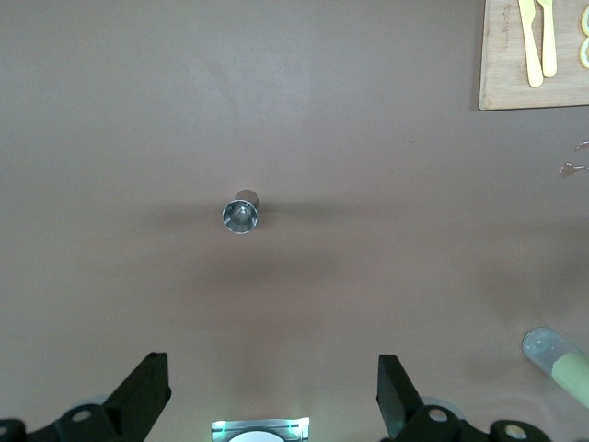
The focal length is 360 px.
Question: In end-effector terms, how much left/right and up/down until the tool tip points at the metal jigger at pixel (x=240, y=214)?
A) 7.1 centimetres to the right / 4.7 centimetres up
B) 7.1 centimetres to the left / 4.7 centimetres down
C) 7.1 centimetres to the left / 4.7 centimetres up
D) 7.1 centimetres to the right / 4.7 centimetres down
Answer: C

Question: Let me know the depth of the metal jigger at pixel (x=240, y=214).
A) 75.7 centimetres
B) 33.9 centimetres
C) 50.6 centimetres
D) 113.1 centimetres
Answer: C

